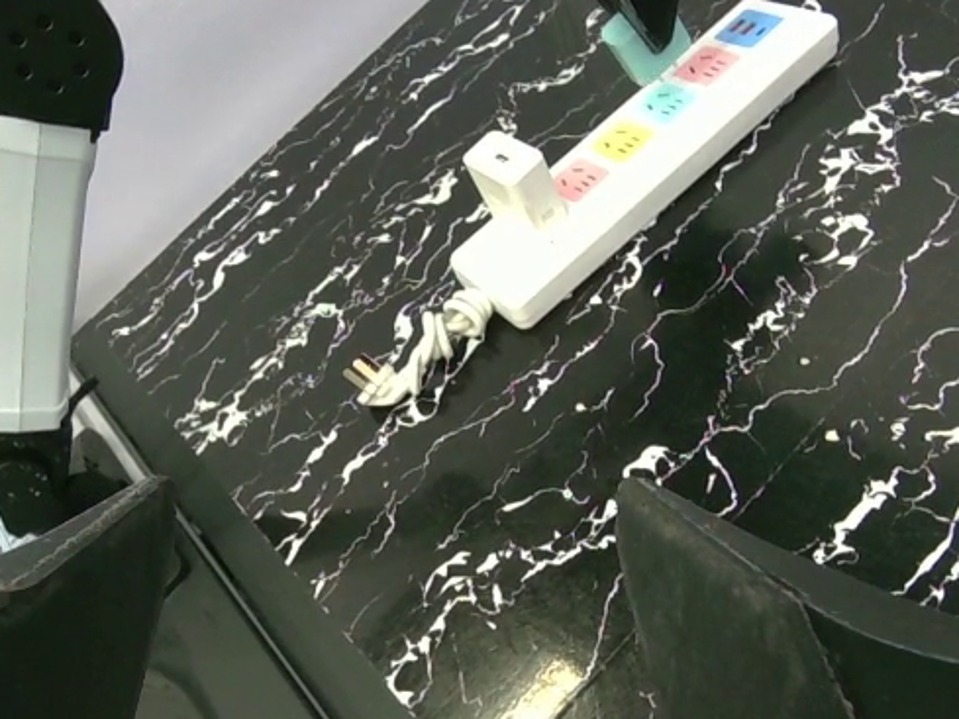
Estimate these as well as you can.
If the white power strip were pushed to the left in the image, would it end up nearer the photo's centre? yes
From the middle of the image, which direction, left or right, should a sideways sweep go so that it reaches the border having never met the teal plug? left
